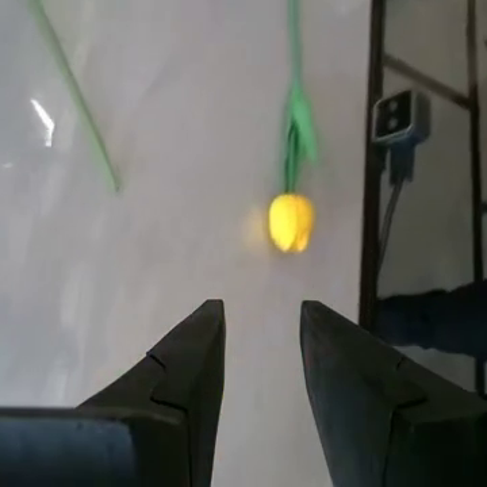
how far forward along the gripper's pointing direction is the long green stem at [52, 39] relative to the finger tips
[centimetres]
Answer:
22.4 centimetres
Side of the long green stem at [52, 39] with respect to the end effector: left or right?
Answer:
left
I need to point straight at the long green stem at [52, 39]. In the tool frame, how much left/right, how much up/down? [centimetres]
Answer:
12.8 centimetres left; 8.7 centimetres up
